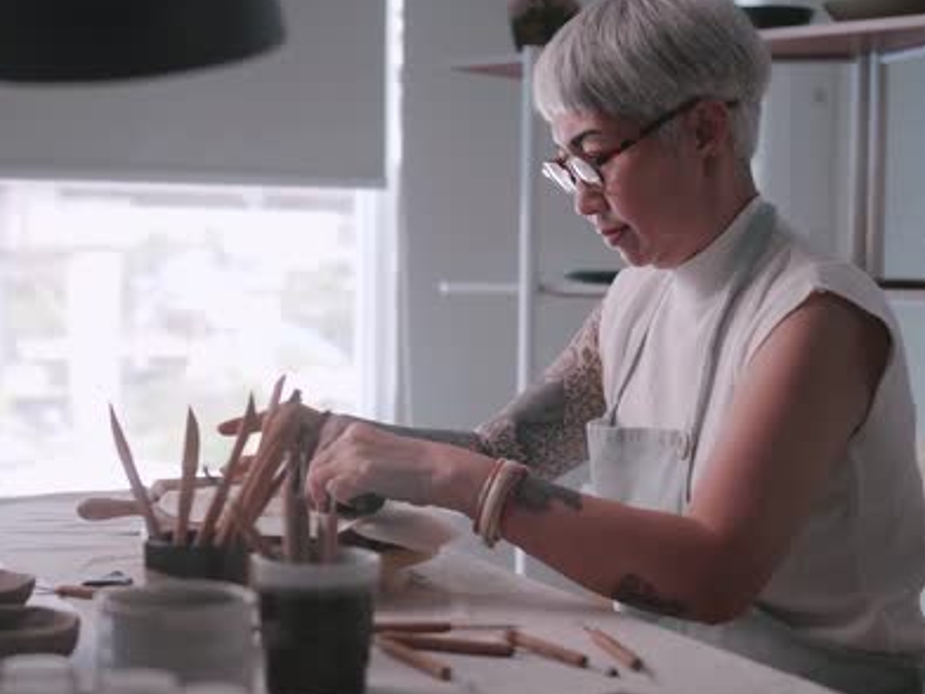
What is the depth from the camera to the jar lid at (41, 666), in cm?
87.7
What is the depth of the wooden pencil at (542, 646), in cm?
120.6
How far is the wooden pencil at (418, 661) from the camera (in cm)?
116.9
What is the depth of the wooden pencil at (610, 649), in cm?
121.9
